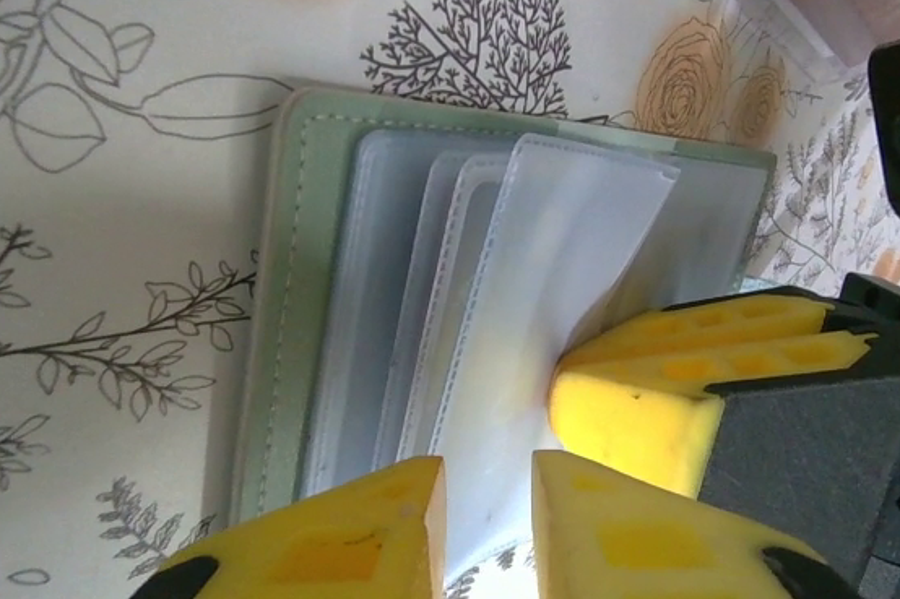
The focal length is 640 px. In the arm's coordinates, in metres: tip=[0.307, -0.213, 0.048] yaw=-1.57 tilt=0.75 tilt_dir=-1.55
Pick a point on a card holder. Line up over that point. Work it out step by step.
Card holder: pixel (302, 302)
Where the gripper would land: (375, 393)
Error right in the picture ≈ -0.009 m
Error up in the picture ≈ 0.022 m
Picture right, in the arm's axes = (cos(yaw), sin(yaw)) = (cos(-1.57), sin(-1.57)) = (0.001, -1.000)
Picture up, in the arm's axes = (-sin(yaw), cos(yaw)) = (1.000, 0.001)
Move = error right × picture right + error up × picture up = -0.009 × (0.001, -1.000) + 0.022 × (1.000, 0.001) = (0.022, 0.009) m
Goal = tip + move = (0.307, -0.213) + (0.022, 0.009) = (0.329, -0.204) m
Length of the move = √(0.022² + 0.009²) = 0.024 m
Lined up to begin with (within 0.02 m)? 0.024 ≥ 0.02, so no
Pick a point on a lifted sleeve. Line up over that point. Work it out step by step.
Lifted sleeve: pixel (587, 236)
Where the gripper would land: (375, 393)
Error right in the picture ≈ 0.049 m
Error up in the picture ≈ 0.019 m
Picture right, in the arm's axes = (cos(yaw), sin(yaw)) = (cos(-1.57), sin(-1.57)) = (0.001, -1.000)
Picture up, in the arm's axes = (-sin(yaw), cos(yaw)) = (1.000, 0.001)
Move = error right × picture right + error up × picture up = 0.049 × (0.001, -1.000) + 0.019 × (1.000, 0.001) = (0.019, -0.049) m
Goal = tip + move = (0.307, -0.213) + (0.019, -0.049) = (0.326, -0.262) m
Length of the move = √(0.019² + (-0.049)²) = 0.053 m
Lined up to begin with (within 0.02 m)? 0.053 ≥ 0.02, so no
